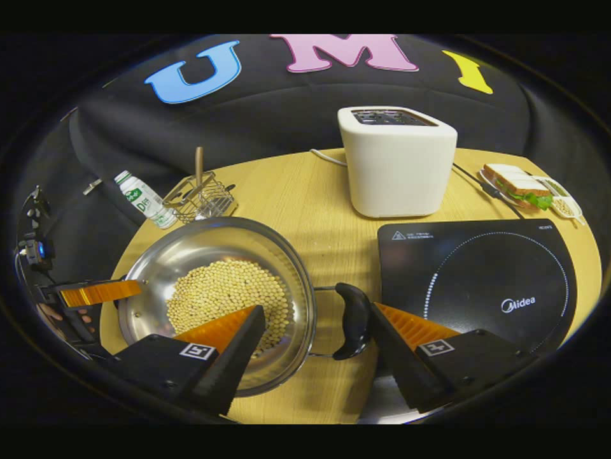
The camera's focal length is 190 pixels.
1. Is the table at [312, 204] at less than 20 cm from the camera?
No.
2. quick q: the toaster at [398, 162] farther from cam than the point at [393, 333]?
Yes.
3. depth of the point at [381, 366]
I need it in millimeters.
Around 100 mm.
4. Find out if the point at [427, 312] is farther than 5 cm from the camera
Yes.
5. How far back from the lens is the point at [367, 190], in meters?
Around 0.219 m.
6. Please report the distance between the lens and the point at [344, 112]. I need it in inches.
Around 8.7 in.
